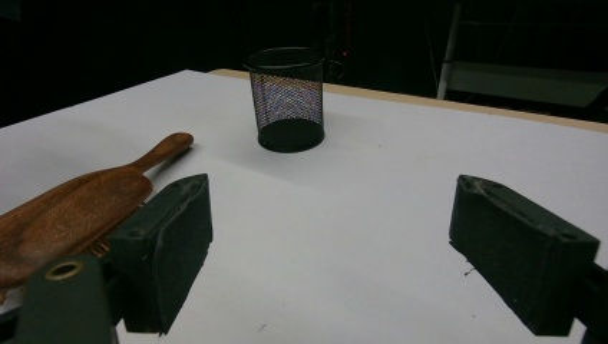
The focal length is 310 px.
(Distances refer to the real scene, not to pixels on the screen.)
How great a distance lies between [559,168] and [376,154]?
0.175 m

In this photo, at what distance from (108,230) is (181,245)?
186mm

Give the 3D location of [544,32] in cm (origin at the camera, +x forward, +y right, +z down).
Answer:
(166.9, 129.8, -75.2)

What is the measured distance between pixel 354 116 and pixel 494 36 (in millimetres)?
1835

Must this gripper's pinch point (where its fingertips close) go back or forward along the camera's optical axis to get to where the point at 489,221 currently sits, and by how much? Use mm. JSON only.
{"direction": "back", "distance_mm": 35}

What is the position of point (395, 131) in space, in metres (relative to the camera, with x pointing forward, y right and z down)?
(0.389, 0.114, -0.050)

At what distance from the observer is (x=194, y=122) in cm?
44.4

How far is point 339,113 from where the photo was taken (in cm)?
44.2

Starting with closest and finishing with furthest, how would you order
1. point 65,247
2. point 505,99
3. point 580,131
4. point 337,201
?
point 65,247 → point 337,201 → point 580,131 → point 505,99

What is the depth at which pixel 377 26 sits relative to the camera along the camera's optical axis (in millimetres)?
1950

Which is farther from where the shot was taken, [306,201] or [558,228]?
[306,201]

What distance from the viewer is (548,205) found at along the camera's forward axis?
0.258m

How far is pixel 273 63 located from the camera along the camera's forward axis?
345 millimetres

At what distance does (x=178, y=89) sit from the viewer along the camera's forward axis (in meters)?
0.575

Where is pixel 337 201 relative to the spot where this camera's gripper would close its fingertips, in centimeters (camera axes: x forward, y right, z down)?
(16.7, 2.2, 2.0)

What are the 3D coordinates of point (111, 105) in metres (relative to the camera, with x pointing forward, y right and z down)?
(0.523, -0.325, -0.112)

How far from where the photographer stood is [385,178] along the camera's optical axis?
304mm

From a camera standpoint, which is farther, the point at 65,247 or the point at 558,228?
the point at 65,247

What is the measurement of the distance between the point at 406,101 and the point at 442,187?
275mm

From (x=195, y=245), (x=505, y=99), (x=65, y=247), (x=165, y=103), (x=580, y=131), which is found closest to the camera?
(x=195, y=245)

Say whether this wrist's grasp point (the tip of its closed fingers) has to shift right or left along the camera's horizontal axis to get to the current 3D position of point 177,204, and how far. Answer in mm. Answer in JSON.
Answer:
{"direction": "left", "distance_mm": 40}

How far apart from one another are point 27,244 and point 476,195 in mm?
240

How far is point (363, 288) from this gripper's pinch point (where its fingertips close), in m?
0.118

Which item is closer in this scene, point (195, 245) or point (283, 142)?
point (195, 245)

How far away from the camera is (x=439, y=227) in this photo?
0.802 feet

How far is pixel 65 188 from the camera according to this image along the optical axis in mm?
241

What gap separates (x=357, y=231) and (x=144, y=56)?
152.9cm
